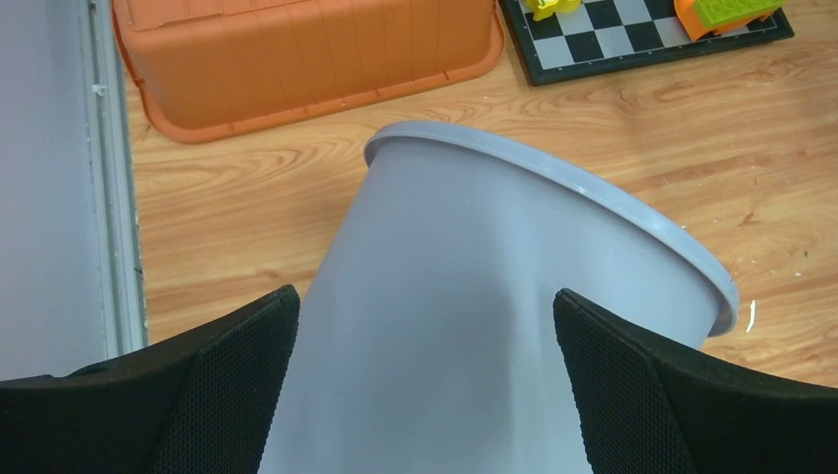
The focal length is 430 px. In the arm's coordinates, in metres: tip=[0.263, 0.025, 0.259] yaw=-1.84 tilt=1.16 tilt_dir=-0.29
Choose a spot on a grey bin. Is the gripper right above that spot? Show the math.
Grey bin: pixel (426, 389)
Where the gripper would land: (421, 304)
Gap right in the image ≈ 0.002 m
Gap up in the image ≈ -0.033 m
Image right, in the arm's axes = (cos(yaw), sin(yaw)) = (cos(-1.84), sin(-1.84)) = (-0.266, -0.964)
Image up, in the arm's axes = (-sin(yaw), cos(yaw)) = (0.964, -0.266)
Move = gap right × image right + gap up × image up = 0.002 × (-0.266, -0.964) + (-0.033) × (0.964, -0.266) = (-0.032, 0.007) m
New position = tip + move = (0.263, 0.025) + (-0.032, 0.007) = (0.231, 0.032) m
Length of the move = √((-0.032)² + 0.007²) = 0.033 m
Lined up (within 0.02 m)? 0.033 ≥ 0.02, so no
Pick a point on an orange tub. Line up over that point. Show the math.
Orange tub: pixel (242, 66)
Where the gripper would land: (421, 304)
Gap right in the image ≈ -0.157 m
Gap up in the image ≈ 0.224 m
Image right, in the arm's axes = (cos(yaw), sin(yaw)) = (cos(-1.84), sin(-1.84)) = (-0.266, -0.964)
Image up, in the arm's axes = (-sin(yaw), cos(yaw)) = (0.964, -0.266)
Move = gap right × image right + gap up × image up = -0.157 × (-0.266, -0.964) + 0.224 × (0.964, -0.266) = (0.258, 0.092) m
New position = tip + move = (0.263, 0.025) + (0.258, 0.092) = (0.521, 0.117) m
Length of the move = √(0.258² + 0.092²) = 0.274 m
Lined up already (within 0.02 m)? 0.274 ≥ 0.02, so no
